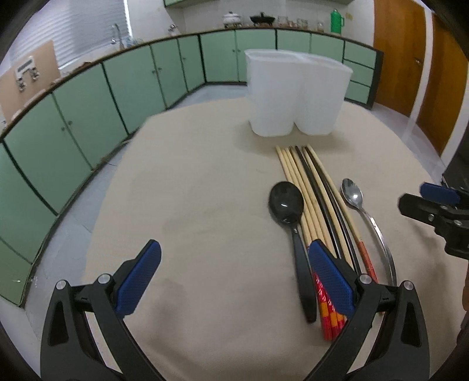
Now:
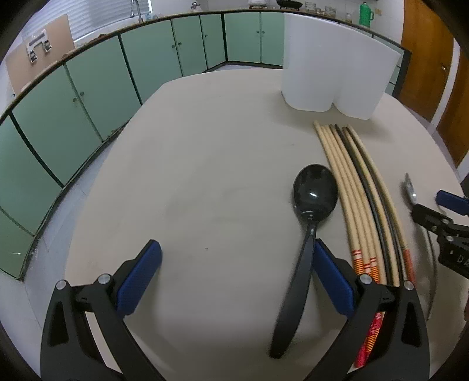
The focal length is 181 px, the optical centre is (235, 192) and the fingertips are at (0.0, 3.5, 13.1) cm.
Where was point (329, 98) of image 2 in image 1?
[289, 122]
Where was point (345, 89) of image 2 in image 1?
[303, 112]
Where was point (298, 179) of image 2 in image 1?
[271, 194]
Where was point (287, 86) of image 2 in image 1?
[253, 116]
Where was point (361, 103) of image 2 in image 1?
[320, 121]
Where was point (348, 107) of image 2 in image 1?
[308, 127]
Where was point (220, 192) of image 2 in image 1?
[204, 211]
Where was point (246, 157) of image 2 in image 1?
[222, 182]
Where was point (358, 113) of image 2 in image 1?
[318, 131]
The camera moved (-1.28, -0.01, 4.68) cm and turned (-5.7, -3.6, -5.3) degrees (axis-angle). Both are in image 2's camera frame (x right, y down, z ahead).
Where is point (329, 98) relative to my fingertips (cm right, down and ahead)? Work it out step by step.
Match in image 1: (289, 122)
Lens distortion: too large to triangulate
Estimated depth ≈ 18.1 cm
Right of the camera ≈ 11.7 cm
Down from the camera ≈ -11.7 cm
Offset = (right, down, depth) − fingertips = (11.7, -11.7, 18.1) − (0.0, 3.5, 13.1) = (11.7, -15.2, 5.0) cm
Between the fingers? no
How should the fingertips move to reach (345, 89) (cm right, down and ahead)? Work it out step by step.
Match in image 1: (303, 112)
Lens distortion: too large to triangulate
Estimated depth ≈ 17.0 cm
Right of the camera ≈ 13.9 cm
Down from the camera ≈ -13.0 cm
Offset = (right, down, depth) − fingertips = (13.9, -13.0, 17.0) − (0.0, 3.5, 13.1) = (13.9, -16.5, 3.9) cm
Between the fingers? no
